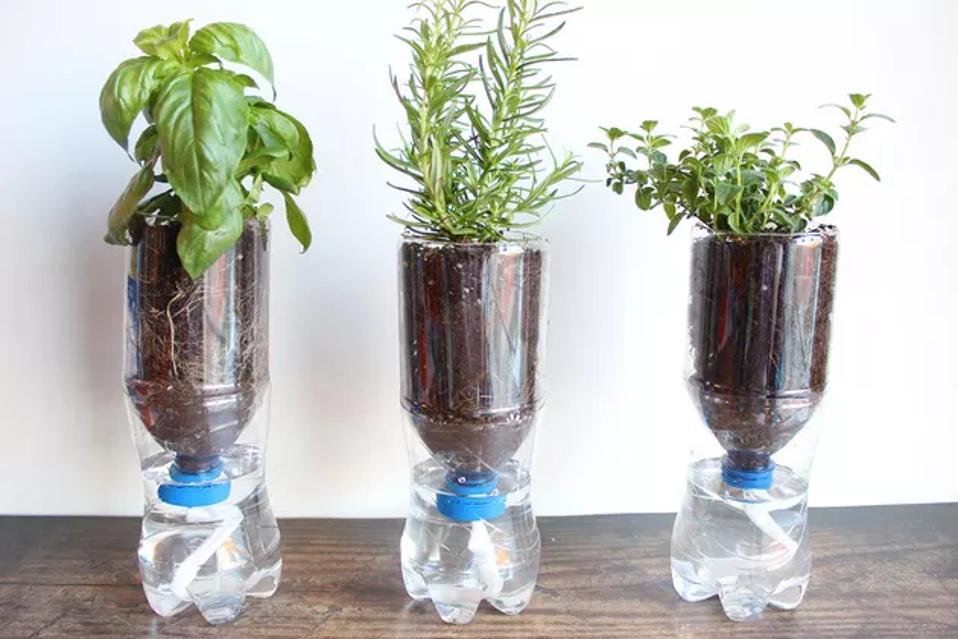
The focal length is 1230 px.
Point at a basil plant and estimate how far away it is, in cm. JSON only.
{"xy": [204, 139], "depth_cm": 47.9}
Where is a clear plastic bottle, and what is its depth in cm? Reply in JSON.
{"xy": [201, 423], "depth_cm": 53.8}
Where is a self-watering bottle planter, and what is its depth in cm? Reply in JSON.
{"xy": [201, 306], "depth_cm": 52.7}
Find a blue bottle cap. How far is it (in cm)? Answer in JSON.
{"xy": [195, 487], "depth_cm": 54.7}
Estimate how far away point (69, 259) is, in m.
0.627
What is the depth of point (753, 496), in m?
0.573
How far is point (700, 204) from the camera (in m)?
0.551
